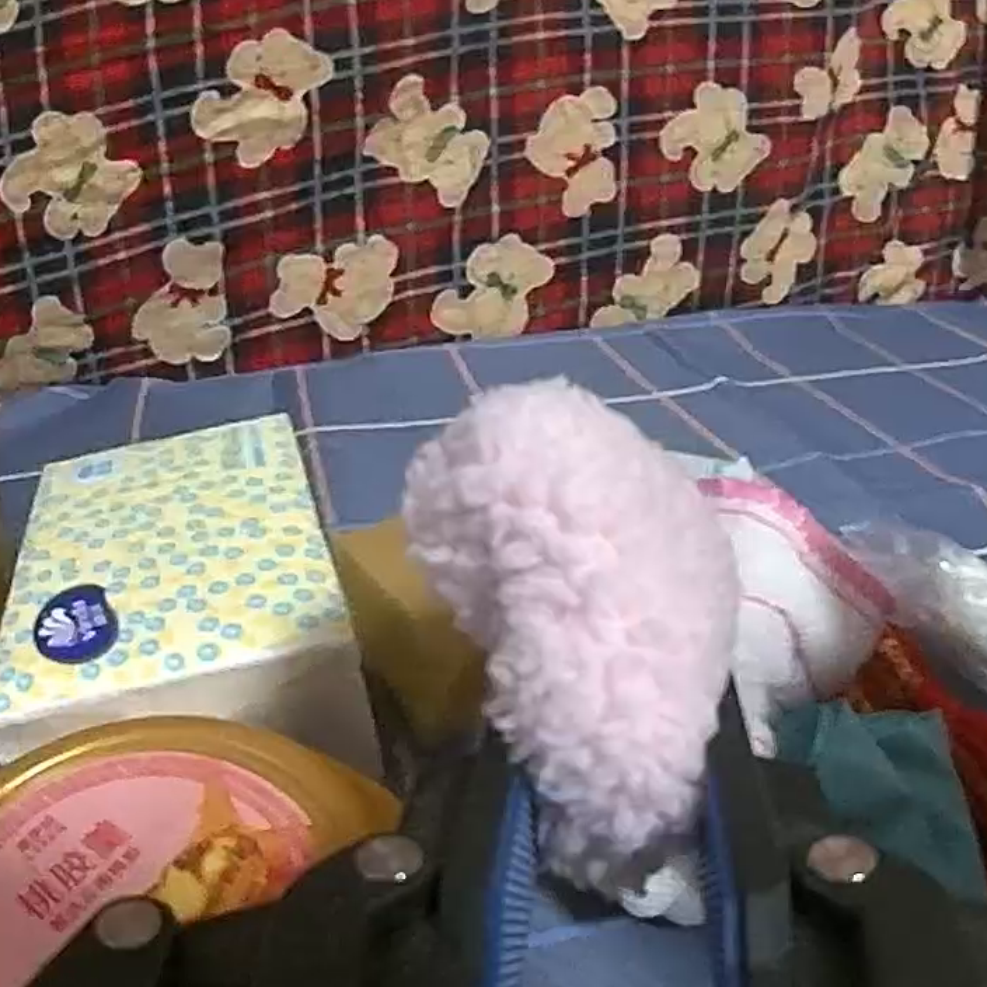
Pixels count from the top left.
1. which is deeper the teal cloth at x=886, y=777 or the pink fluffy puff at x=567, y=541
Tell me briefly.
The teal cloth lies farther out.
2. Next, the distance between the teal cloth at x=886, y=777 and the pink fluffy puff at x=567, y=541. No need to be exact. Tell me briefly.
Estimated: 4 inches.
